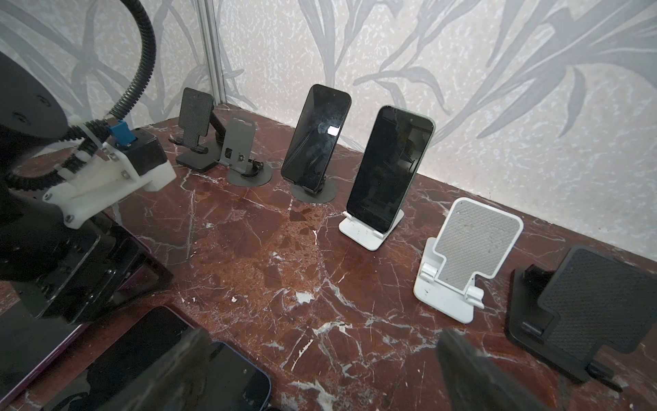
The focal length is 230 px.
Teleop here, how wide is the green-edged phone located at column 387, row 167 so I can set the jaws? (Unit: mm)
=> 69 mm wide.
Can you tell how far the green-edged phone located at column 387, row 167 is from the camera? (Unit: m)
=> 0.297 m.
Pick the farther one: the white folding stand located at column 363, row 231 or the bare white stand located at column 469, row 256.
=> The white folding stand is farther.
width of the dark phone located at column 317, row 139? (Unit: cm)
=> It measures about 7.1 cm.
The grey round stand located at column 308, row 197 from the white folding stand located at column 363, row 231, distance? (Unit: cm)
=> About 11.6 cm.
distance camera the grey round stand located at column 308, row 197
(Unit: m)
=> Roughly 0.403 m.
